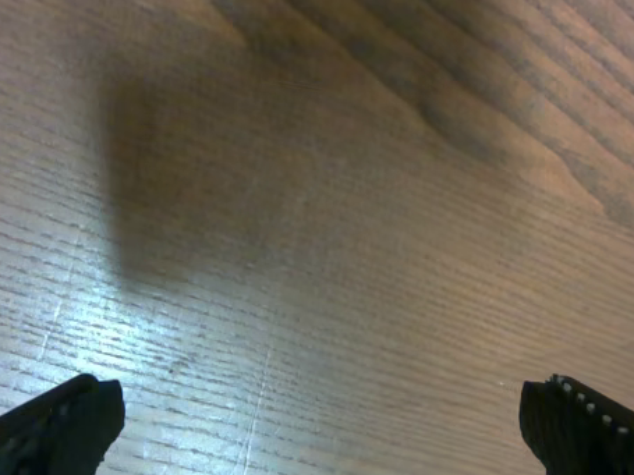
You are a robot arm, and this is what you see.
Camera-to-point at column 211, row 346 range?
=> 0.162 m
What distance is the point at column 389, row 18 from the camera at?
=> 0.155 m
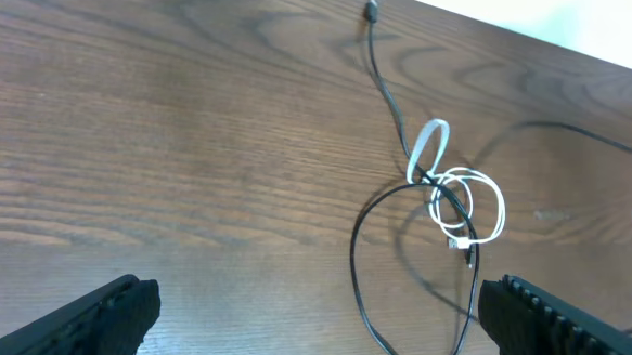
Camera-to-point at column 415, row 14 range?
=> 0.507 m
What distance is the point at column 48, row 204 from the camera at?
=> 0.320 m
